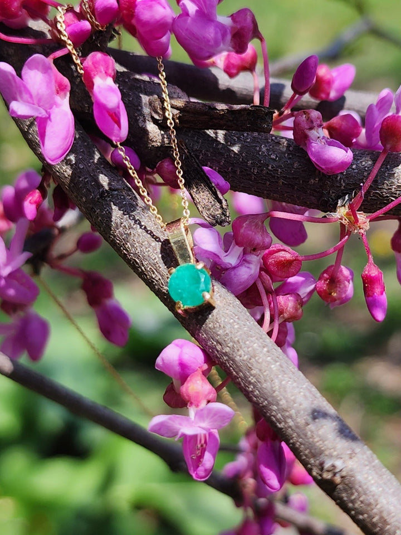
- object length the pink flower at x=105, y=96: 12 mm
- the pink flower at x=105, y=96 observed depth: 119 mm
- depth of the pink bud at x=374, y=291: 130 mm
